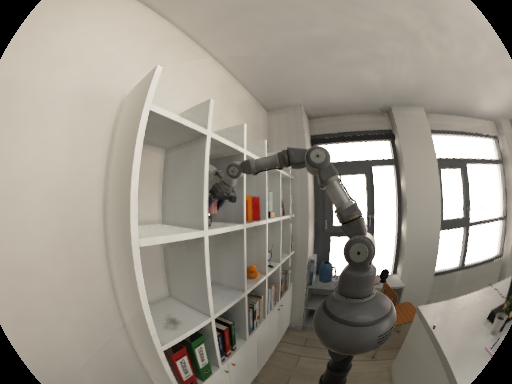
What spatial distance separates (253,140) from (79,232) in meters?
1.58

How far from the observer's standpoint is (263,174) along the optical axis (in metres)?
1.17

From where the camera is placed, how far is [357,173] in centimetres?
187.1

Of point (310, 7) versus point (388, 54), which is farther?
point (388, 54)

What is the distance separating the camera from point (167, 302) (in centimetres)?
65.6

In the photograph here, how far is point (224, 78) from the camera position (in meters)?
1.24

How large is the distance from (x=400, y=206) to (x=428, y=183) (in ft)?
1.53

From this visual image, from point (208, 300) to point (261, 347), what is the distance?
92.0 cm

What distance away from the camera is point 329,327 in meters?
0.41

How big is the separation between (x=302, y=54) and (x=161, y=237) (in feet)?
4.98

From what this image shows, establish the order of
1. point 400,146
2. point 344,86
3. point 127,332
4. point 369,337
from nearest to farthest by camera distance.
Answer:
point 369,337 → point 127,332 → point 344,86 → point 400,146

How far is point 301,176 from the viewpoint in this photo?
1.80 m

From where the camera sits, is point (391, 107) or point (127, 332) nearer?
point (127, 332)

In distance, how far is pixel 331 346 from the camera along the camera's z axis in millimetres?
367

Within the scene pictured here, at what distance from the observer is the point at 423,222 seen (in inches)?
50.87

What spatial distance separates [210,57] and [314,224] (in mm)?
2123

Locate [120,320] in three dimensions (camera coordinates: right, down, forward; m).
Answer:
(-0.600, 0.569, 0.448)

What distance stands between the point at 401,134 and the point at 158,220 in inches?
96.13

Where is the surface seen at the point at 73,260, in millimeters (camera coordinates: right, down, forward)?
(-668, 251, 344)

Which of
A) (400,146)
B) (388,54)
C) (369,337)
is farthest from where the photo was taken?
(400,146)

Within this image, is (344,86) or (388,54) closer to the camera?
(388,54)

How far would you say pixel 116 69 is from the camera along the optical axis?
1.540 feet

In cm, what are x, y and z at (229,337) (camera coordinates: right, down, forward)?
(-14.9, 81.6, 72.7)
